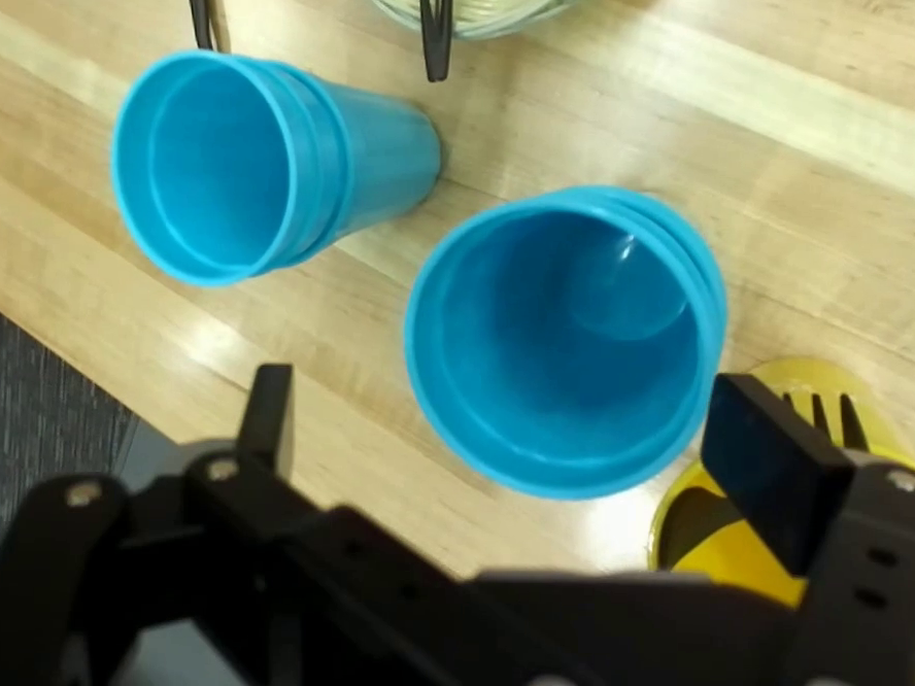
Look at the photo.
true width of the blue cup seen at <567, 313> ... 8 cm.
